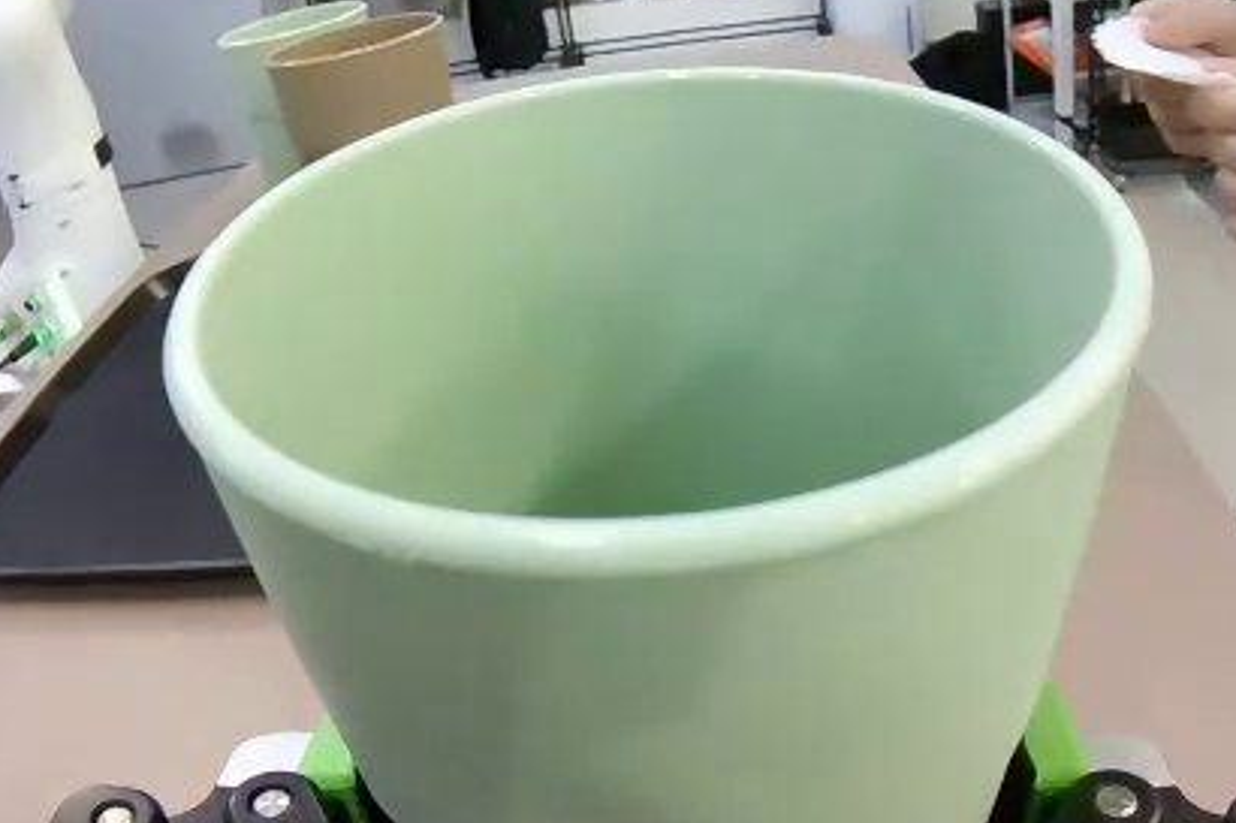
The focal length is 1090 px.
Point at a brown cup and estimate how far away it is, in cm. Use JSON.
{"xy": [348, 82], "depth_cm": 45.3}
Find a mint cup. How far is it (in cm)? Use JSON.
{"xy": [649, 423], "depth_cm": 13.6}
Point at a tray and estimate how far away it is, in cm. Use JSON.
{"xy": [94, 492], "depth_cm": 45.6}
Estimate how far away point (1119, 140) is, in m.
2.879
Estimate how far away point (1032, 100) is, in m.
3.359
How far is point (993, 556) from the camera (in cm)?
6.8
